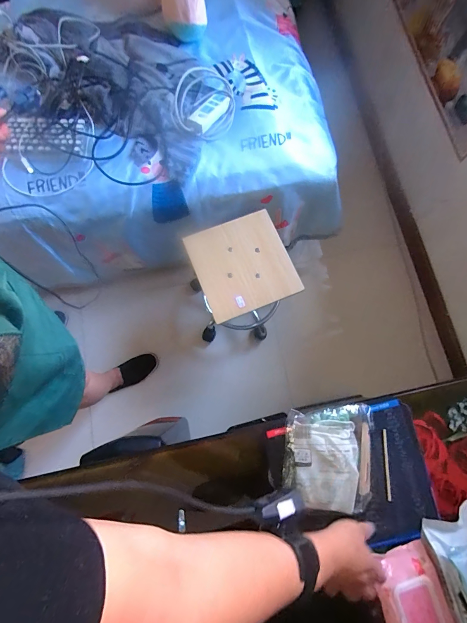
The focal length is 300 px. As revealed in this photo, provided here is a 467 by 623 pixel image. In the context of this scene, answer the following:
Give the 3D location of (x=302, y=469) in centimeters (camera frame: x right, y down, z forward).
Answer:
(11.1, 25.4, 48.8)

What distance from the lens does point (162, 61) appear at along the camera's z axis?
917mm

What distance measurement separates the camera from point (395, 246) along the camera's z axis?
1528mm

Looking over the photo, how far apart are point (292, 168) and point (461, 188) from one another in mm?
702

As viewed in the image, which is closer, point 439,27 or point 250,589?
point 250,589

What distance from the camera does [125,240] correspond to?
1.02 metres

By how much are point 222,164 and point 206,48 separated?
45.6cm

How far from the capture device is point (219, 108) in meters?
0.92

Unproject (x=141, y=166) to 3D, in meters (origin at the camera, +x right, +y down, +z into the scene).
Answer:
(-0.262, -0.413, 0.864)

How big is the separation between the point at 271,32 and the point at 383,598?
5.030ft

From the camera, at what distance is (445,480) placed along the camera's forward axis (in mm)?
526

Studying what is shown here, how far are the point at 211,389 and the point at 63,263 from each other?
2.373 feet

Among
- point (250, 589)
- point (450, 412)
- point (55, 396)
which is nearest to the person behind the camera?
point (250, 589)

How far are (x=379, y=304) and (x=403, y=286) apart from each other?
0.682 ft

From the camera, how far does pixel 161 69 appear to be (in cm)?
92.2

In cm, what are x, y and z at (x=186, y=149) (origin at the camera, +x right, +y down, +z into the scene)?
(-13.5, -46.3, 86.7)

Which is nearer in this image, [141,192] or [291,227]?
[141,192]

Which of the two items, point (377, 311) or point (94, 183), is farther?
point (377, 311)

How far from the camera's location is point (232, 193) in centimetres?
94.4

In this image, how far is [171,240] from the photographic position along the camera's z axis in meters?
1.04

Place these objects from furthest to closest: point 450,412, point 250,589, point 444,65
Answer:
point 444,65
point 450,412
point 250,589

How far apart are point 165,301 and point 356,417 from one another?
0.96 meters

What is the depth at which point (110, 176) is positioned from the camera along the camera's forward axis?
82.4 cm
